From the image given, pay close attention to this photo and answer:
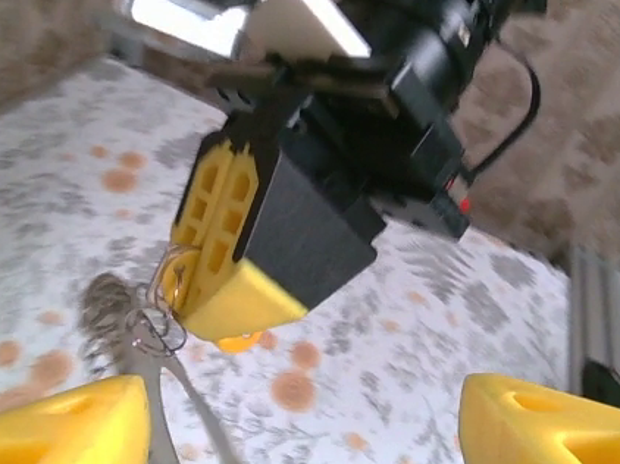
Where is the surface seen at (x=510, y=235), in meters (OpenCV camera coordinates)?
(0.289, 0.005, 0.836)

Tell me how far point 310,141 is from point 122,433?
121 millimetres

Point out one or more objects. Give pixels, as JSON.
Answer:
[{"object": "keyring", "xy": [152, 345]}]

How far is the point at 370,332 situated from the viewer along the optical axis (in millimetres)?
589

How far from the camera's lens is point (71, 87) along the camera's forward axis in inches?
29.05

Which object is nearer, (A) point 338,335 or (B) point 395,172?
(B) point 395,172

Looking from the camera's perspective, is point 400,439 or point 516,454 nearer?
point 516,454

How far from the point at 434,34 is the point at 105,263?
0.443 meters

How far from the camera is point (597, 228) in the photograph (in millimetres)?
781

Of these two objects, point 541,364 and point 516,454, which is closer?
point 516,454

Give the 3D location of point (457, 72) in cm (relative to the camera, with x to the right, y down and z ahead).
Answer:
(5.4, -5.8, 20.7)

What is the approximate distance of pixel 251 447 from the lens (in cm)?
46.9

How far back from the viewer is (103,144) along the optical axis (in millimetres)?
675

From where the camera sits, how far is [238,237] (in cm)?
17.8

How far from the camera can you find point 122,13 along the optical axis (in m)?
0.150

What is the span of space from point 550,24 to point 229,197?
1.966 ft

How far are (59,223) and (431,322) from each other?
15.75 inches

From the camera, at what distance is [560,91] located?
69.1cm
